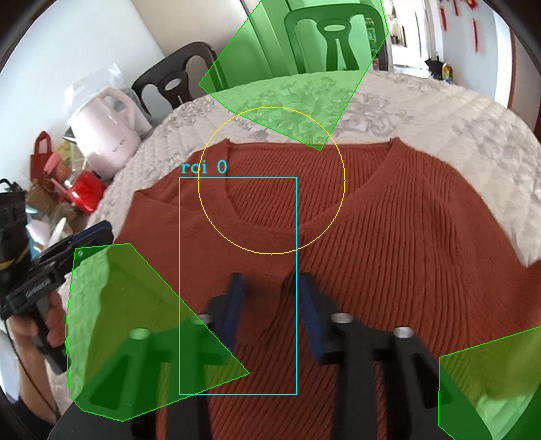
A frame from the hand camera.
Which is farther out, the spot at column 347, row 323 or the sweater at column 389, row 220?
sweater at column 389, row 220
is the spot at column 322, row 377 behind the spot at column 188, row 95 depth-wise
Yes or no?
no
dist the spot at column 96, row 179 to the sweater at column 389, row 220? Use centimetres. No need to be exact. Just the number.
50
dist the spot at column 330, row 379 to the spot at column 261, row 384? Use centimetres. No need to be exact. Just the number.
4
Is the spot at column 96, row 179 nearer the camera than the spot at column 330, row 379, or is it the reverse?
spot at column 330, row 379
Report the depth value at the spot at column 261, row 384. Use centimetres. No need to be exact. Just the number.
9
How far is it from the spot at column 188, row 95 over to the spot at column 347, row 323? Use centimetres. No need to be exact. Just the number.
77
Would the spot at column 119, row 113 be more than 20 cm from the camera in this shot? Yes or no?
yes
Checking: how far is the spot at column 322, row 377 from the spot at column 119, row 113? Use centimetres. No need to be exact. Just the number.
59
